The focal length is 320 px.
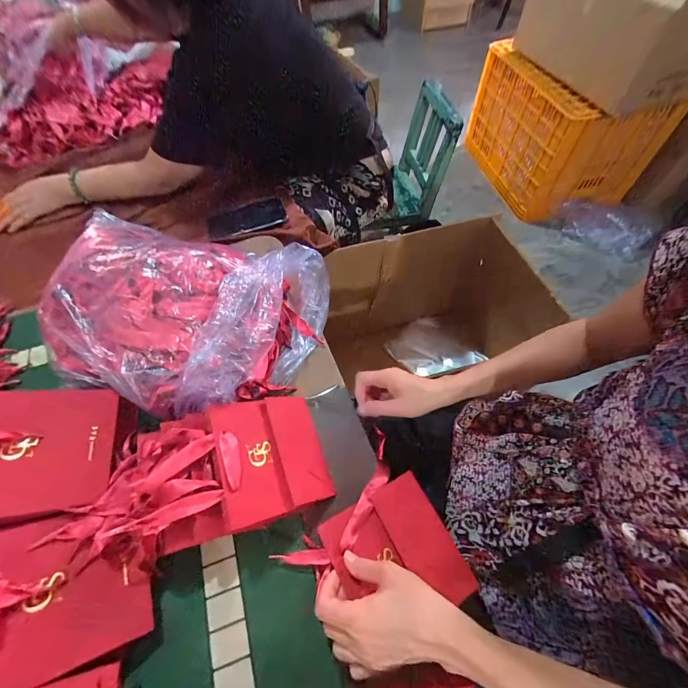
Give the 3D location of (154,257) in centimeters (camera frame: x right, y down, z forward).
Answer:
(-25.2, -11.6, 43.0)

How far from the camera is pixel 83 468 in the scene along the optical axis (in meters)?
0.376

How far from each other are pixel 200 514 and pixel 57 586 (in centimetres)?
15.3

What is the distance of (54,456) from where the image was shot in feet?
1.219

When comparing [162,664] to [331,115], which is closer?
[162,664]

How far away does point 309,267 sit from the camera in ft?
1.656

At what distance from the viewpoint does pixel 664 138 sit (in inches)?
40.90

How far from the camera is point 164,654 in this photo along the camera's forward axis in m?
0.328

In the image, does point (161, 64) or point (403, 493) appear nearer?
point (403, 493)

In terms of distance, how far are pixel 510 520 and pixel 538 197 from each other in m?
1.235

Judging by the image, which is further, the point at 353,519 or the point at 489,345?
the point at 489,345

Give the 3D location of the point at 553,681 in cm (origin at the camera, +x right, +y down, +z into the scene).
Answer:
(16.6, 26.7, 25.5)

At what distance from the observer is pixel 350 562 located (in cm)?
34.8

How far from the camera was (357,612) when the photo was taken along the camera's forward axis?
294 millimetres

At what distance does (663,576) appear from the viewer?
0.241m

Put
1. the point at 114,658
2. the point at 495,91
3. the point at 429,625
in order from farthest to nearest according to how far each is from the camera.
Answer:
the point at 495,91, the point at 114,658, the point at 429,625

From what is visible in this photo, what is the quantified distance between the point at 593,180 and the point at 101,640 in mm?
1677

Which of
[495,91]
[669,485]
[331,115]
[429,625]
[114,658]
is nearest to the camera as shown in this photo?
[669,485]

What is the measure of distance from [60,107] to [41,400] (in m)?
0.888

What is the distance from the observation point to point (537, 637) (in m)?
0.379

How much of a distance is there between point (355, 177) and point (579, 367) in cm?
65.3

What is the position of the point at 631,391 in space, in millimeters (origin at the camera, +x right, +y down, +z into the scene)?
(254, 42, 284)

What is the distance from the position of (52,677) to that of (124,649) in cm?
5.3
